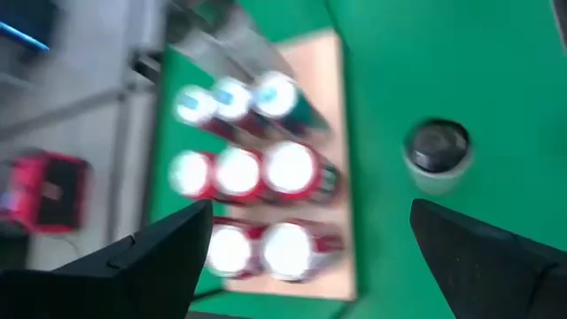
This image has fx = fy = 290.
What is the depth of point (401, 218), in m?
0.391
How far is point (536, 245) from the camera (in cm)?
6.9
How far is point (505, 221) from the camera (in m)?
0.348
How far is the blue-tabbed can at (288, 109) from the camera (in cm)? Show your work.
Real size ≈ 4.4 cm
Endpoints: (273, 121), (305, 97)
Size in the image = √((305 − 273)² + (121 − 97)²) = 40 px
Distance from the camera = focal length × real size ÷ size in the image = 290 × 4.4 ÷ 40 = 31.9 cm
